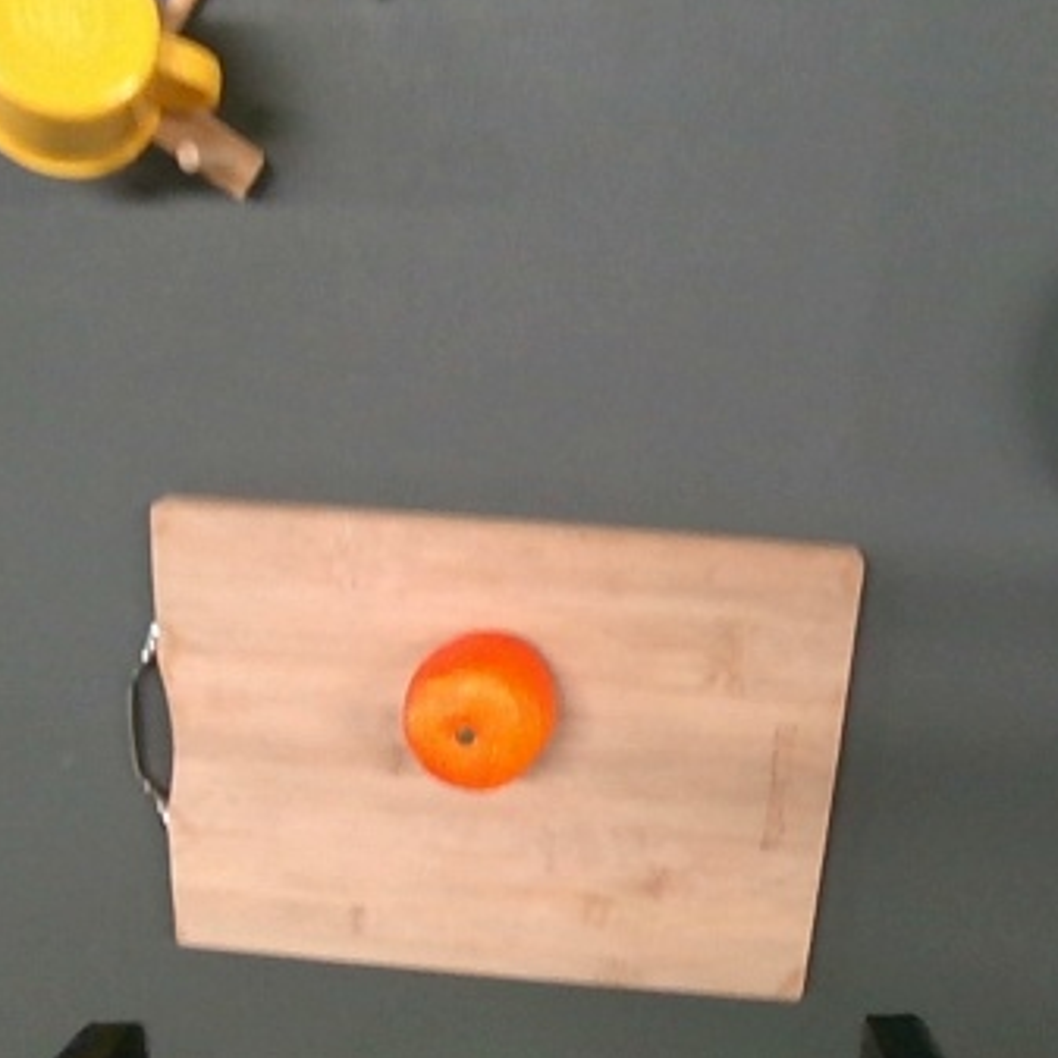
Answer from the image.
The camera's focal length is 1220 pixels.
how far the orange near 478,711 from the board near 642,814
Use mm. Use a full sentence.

The segment joining the orange near 478,711 and the board near 642,814 has a length of 118 mm.

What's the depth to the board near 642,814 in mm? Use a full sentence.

The camera sees the board near 642,814 at a depth of 596 mm.

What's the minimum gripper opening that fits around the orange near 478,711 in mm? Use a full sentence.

The orange near 478,711 is roughly 70 mm across.

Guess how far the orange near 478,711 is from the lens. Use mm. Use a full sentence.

The estimated depth of the orange near 478,711 from the camera is 522 mm.

